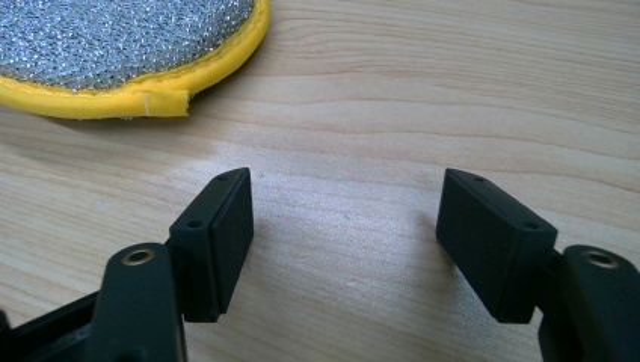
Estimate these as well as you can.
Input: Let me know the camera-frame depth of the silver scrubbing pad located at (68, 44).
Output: The scene depth at the silver scrubbing pad located at (68, 44) is 4.3 inches.
